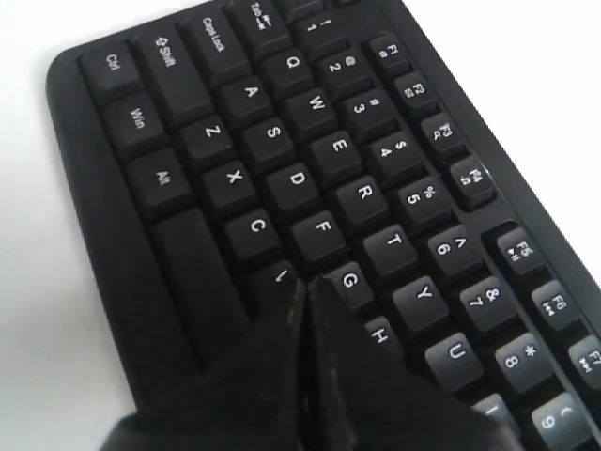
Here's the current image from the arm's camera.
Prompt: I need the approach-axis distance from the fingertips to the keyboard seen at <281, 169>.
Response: Approx. 5.1cm.

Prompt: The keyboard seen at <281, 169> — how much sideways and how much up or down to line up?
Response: Left 0.7cm, up 3.0cm.

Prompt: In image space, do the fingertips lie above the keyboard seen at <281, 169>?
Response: No.

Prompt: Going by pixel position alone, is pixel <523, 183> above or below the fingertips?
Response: Above.

